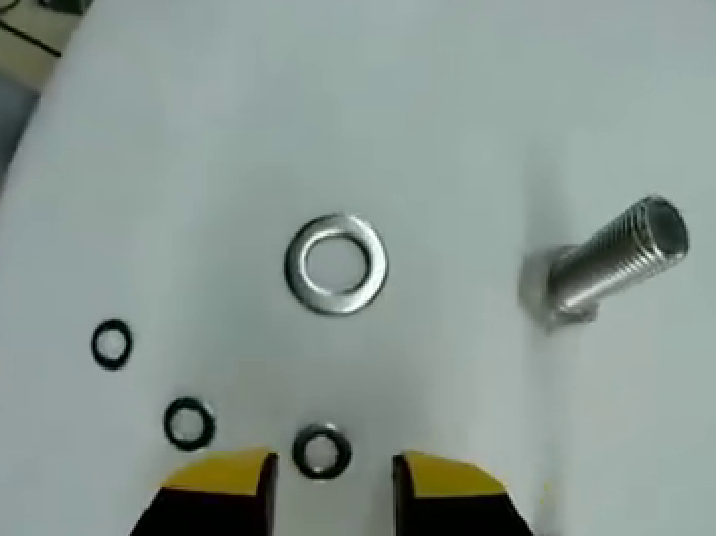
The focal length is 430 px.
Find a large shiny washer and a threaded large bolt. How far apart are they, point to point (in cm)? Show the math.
Large shiny washer: pixel (333, 228), depth ≈ 15.1 cm
Threaded large bolt: pixel (639, 244), depth ≈ 8.2 cm
Gap across the image ≈ 7.1 cm
Depth gap = 15.1 - 8.2 = 6.9 cm
Distance = sqrt(gap across the image^2 + depth gap^2) = sqrt(7.1^2 + 6.9^2) = 9.9 cm
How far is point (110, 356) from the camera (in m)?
0.142
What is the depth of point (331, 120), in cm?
16.5
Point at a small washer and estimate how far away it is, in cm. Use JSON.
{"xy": [321, 431], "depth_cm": 13.2}
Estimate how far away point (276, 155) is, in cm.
16.2
